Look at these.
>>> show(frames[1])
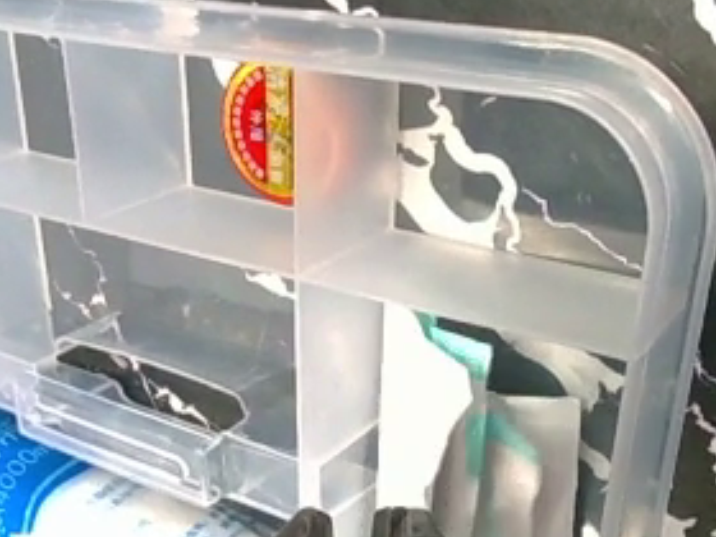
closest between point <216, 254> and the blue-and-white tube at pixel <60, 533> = Point <216, 254>.
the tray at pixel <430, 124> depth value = 6.5 inches.
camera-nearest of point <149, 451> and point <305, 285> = Point <305, 285>.
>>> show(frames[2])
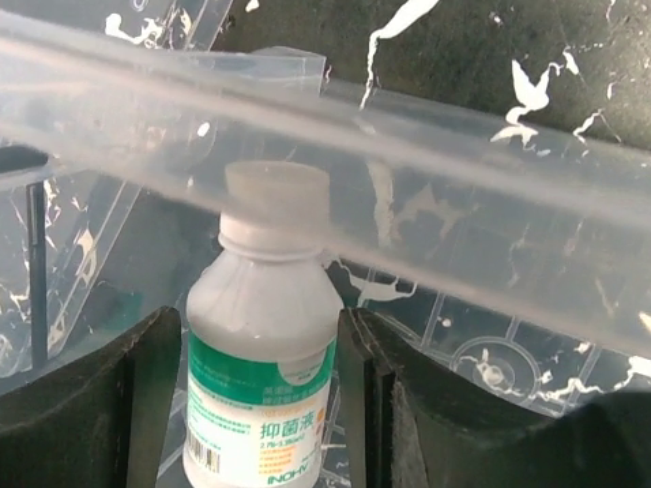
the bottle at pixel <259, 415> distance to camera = 5.5 inches.
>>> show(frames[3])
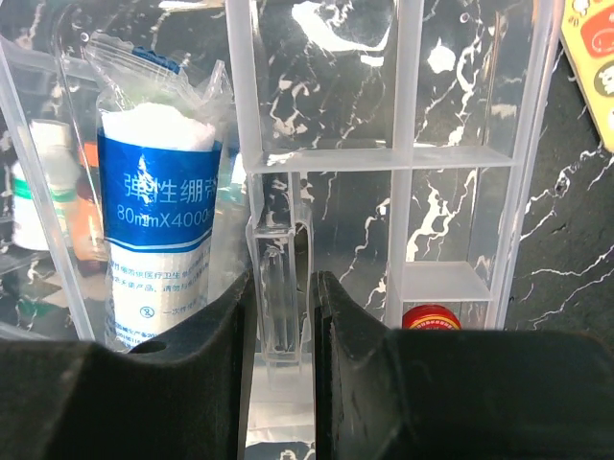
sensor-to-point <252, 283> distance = 5.0 inches.
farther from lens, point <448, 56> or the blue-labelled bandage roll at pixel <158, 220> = Point <448, 56>.
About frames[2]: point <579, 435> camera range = 1.5 inches.
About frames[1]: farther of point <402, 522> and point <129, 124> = Point <129, 124>.
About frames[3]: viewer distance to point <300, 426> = 6.2 inches.
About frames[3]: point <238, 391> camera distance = 3.7 inches.
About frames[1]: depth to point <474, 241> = 6.6 inches.
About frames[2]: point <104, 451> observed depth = 3.1 inches.
